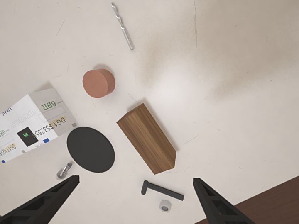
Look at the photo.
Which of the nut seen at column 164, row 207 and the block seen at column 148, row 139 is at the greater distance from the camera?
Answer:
nut
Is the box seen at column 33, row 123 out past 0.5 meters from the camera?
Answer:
no
